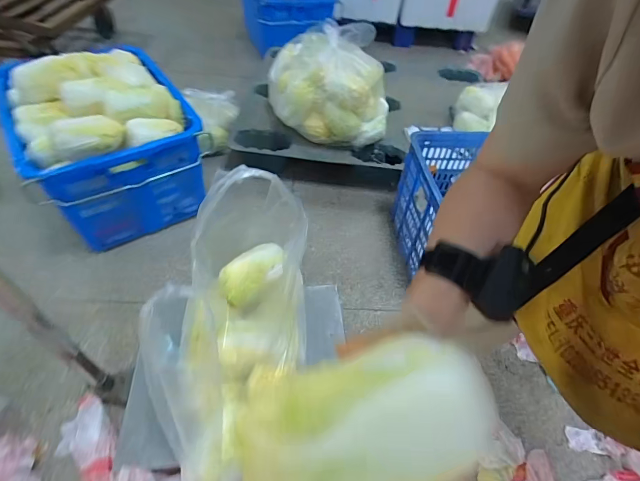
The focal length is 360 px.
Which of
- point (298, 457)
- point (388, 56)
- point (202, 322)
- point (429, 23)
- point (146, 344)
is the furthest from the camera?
point (429, 23)

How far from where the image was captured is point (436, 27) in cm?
235.2

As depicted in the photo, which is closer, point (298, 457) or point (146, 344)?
point (298, 457)

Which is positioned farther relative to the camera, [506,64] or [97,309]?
[506,64]

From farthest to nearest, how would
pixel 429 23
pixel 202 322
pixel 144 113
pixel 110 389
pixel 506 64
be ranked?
pixel 429 23, pixel 506 64, pixel 144 113, pixel 110 389, pixel 202 322

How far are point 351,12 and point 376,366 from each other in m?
2.54

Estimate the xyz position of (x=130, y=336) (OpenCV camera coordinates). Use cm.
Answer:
(-52.5, 26.7, 102.1)

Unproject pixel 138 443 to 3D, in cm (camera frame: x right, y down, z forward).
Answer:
(-35.8, 40.0, 73.0)

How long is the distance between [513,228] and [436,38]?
2.51 m

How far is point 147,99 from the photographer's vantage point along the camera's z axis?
104.9 centimetres

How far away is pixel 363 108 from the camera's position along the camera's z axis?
131.5 centimetres

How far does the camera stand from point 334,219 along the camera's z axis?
4.506 feet

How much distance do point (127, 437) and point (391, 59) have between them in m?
2.10

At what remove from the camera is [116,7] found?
221.6cm

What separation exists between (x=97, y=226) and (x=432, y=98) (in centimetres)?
161.1

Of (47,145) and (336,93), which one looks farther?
(336,93)

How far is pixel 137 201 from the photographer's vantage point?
1.12m

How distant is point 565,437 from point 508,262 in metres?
0.88

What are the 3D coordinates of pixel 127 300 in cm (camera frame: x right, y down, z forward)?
(-58.8, 18.3, 112.2)

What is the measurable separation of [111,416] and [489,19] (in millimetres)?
2879

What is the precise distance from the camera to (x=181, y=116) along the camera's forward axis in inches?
44.17

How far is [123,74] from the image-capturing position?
1.13m

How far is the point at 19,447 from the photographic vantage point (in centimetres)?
79.1
